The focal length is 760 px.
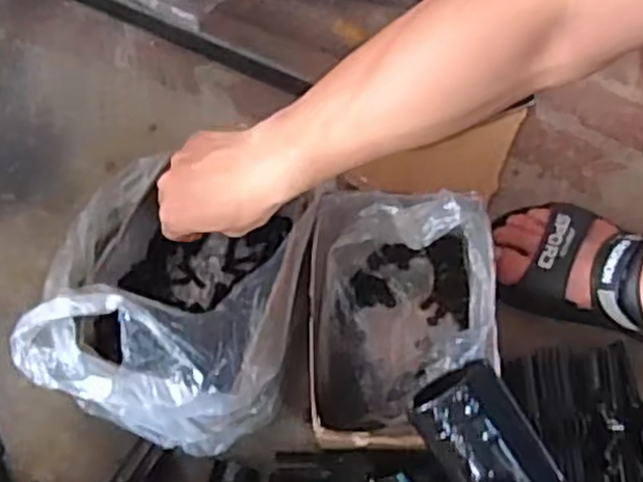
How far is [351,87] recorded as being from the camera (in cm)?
47.5

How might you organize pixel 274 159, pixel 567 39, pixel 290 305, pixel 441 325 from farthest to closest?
1. pixel 441 325
2. pixel 290 305
3. pixel 274 159
4. pixel 567 39

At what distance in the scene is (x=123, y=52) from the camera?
818 mm

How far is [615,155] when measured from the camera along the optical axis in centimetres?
76.0

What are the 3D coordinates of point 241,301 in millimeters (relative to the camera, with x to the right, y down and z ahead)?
(-62, 47, 590)

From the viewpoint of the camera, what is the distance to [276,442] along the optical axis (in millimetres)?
658

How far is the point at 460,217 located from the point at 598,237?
138 mm

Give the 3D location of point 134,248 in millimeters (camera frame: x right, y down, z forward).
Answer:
(-168, 7, 686)

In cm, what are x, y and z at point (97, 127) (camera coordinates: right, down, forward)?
(-22.7, -11.5, 77.2)

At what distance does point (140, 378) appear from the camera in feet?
1.86

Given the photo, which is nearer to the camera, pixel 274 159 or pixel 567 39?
pixel 567 39

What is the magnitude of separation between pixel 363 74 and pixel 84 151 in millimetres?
398

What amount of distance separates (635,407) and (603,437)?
40 mm

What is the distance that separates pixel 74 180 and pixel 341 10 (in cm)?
33.2

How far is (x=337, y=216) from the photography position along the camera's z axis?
0.68m

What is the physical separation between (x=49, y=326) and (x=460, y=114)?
34.2cm

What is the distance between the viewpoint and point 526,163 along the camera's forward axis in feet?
2.50

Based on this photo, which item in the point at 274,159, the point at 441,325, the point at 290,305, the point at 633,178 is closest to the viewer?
the point at 274,159

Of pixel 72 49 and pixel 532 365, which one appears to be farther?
pixel 72 49

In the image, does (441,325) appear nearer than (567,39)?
No

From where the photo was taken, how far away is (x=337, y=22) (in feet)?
2.71

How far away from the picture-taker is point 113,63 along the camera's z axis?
81.1 centimetres

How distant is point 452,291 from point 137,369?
0.29 meters
